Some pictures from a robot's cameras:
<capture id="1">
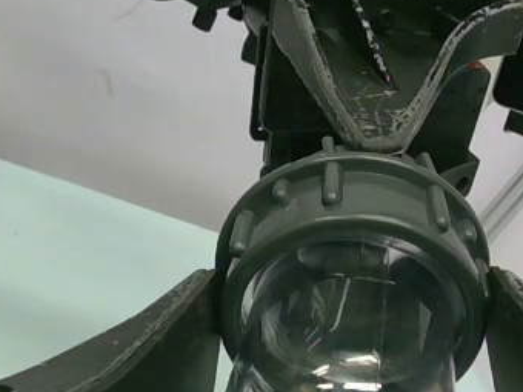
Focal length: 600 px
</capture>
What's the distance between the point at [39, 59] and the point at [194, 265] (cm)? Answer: 29.7cm
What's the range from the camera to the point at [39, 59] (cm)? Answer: 74.0cm
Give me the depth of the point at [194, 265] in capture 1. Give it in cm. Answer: 76.0cm
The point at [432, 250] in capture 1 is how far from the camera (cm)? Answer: 12.3cm
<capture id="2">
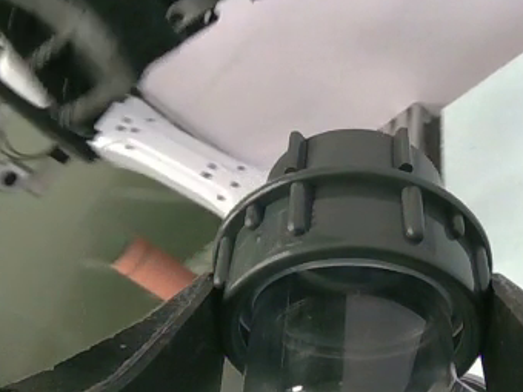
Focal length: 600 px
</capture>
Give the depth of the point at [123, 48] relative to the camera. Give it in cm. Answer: 25.1cm
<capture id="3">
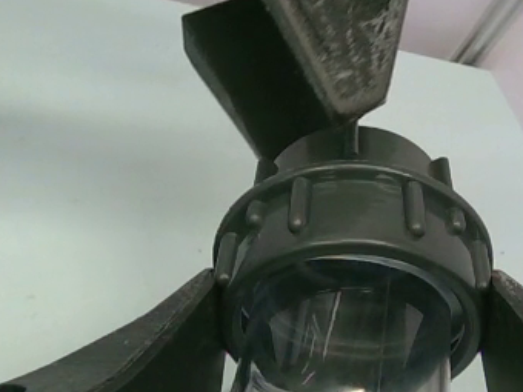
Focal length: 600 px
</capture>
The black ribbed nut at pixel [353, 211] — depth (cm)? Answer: 12.7cm
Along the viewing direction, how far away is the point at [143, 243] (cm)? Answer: 47.8cm
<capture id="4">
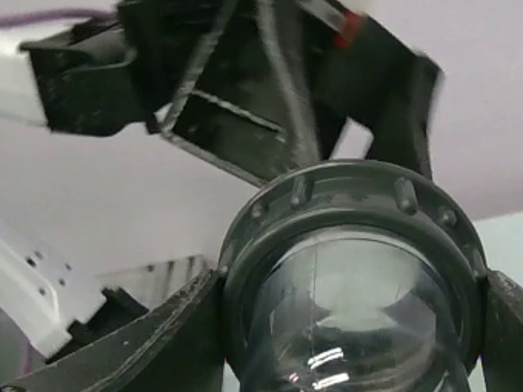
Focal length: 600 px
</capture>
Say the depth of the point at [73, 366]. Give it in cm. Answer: 9.2cm
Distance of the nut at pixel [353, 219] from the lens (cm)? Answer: 13.0cm
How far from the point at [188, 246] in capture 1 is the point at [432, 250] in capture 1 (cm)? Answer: 67.9cm
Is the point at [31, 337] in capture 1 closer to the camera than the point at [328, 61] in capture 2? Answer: Yep
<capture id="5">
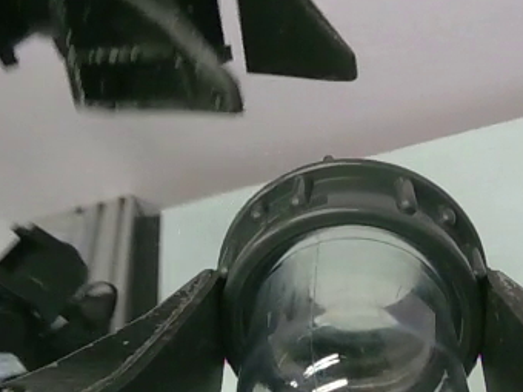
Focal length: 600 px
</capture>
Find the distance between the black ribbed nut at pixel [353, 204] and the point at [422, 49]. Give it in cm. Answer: 72.6cm
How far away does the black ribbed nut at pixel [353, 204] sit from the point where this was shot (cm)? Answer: 13.3cm
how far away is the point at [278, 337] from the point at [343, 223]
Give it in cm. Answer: 2.8cm
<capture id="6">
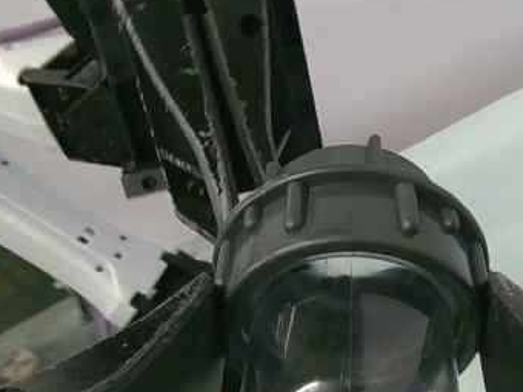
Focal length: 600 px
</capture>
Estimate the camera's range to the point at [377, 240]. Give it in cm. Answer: 12.6cm
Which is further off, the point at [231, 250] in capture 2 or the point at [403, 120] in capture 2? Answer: The point at [403, 120] in capture 2
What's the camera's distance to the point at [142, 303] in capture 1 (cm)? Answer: 66.7cm
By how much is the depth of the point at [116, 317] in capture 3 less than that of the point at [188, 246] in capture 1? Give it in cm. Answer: 35.5cm
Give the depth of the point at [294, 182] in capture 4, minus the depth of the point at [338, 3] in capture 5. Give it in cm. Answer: -61.7cm
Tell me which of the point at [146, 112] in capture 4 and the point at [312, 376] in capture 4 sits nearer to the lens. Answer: The point at [312, 376] in capture 4
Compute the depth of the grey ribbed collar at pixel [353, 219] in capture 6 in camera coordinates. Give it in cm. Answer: 13.1cm
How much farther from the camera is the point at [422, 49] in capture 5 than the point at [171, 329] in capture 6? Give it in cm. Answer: 69.6cm
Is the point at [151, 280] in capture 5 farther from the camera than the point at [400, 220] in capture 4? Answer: Yep
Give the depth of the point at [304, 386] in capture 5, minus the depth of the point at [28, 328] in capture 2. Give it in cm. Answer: -186.5cm
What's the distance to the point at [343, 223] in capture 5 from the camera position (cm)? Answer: 13.2cm
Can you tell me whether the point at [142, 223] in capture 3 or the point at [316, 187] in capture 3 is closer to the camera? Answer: The point at [316, 187] in capture 3
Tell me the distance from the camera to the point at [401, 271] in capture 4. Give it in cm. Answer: 12.7cm
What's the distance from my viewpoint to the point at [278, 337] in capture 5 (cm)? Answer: 12.7cm
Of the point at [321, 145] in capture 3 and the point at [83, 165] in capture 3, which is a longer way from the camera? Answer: The point at [83, 165] in capture 3
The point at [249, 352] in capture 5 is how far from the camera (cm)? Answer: 13.2cm
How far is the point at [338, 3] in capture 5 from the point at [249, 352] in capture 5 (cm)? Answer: 69.4cm
